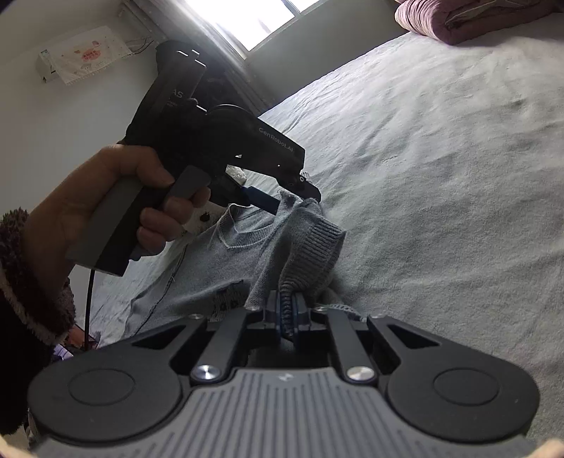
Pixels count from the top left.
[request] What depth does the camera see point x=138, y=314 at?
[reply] Approximately 39.5 centimeters
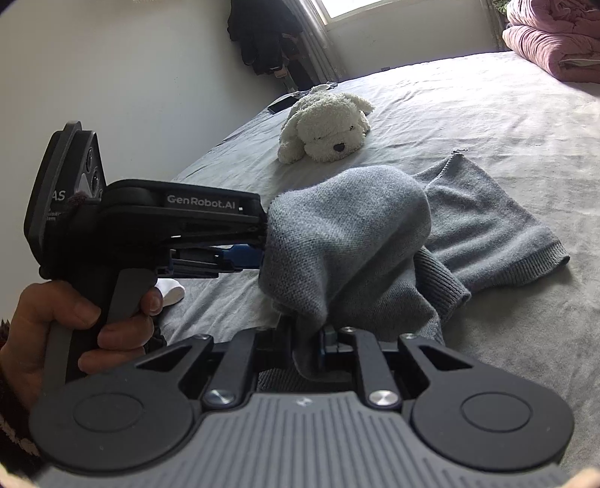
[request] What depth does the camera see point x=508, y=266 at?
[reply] Approximately 16.5 centimeters
